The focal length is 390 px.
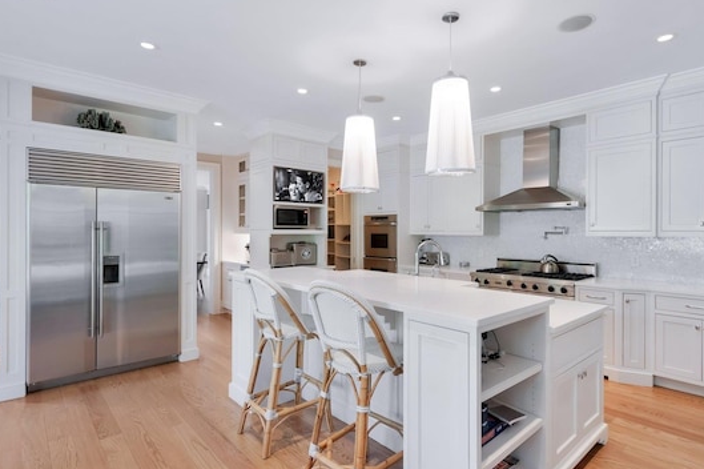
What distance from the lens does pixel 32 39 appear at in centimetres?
288

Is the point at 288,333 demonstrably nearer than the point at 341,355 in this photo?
No

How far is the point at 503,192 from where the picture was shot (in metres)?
4.79

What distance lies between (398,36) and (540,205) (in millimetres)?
2330

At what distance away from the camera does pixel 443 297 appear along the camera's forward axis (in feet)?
6.15

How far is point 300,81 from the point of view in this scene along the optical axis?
138 inches

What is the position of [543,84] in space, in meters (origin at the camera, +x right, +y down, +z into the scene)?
(1.73, -1.35, 3.45)

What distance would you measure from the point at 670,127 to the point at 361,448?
3640mm

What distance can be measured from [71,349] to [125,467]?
1.74 meters

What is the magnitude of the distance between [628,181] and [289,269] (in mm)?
3155

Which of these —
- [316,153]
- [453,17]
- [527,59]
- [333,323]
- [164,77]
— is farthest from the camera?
[316,153]

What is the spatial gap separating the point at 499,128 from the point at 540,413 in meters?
3.45

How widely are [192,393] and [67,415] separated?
0.83 m

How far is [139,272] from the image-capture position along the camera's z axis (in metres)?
3.87

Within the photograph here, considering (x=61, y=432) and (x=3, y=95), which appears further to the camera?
(x=3, y=95)

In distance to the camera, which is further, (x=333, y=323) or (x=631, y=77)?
(x=631, y=77)

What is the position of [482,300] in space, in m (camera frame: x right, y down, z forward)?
(0.62, 0.31, 1.79)

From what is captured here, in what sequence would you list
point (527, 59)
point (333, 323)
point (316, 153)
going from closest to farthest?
1. point (333, 323)
2. point (527, 59)
3. point (316, 153)

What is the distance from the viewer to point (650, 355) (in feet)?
10.4

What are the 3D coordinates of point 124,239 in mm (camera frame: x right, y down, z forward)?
(-2123, 49, 3802)

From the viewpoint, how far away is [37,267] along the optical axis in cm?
342

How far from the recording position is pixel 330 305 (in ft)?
5.93

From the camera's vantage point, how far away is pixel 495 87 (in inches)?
139
